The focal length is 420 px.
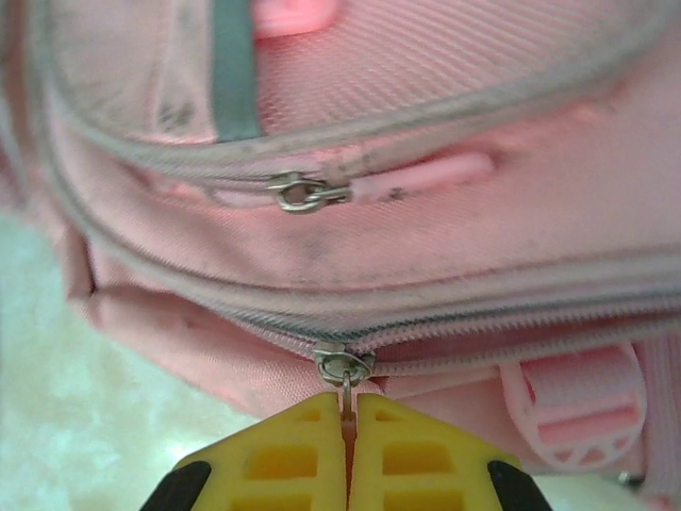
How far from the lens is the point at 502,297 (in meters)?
0.10

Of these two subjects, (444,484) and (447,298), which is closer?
(444,484)

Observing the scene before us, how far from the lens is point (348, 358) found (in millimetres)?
114

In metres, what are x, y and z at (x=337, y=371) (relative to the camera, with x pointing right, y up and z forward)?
(-0.001, -0.030, 0.114)

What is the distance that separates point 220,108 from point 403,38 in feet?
0.17

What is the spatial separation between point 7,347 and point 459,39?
274 mm

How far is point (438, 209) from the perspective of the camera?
0.11m

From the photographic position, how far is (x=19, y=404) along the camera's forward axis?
223mm

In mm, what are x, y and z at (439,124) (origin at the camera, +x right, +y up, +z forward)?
(24, 33, 103)

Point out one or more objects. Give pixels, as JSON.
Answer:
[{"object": "pink strap buckle", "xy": [580, 410]}]

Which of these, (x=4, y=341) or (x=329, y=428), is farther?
(x=4, y=341)

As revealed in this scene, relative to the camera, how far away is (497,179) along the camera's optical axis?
106 millimetres

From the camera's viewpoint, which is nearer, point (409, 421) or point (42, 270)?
point (409, 421)

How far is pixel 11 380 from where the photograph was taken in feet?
0.75

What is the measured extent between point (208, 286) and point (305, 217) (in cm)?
3.5

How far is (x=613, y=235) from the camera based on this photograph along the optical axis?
97 millimetres

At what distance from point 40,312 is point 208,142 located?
18.8cm

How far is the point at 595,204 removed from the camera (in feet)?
0.33
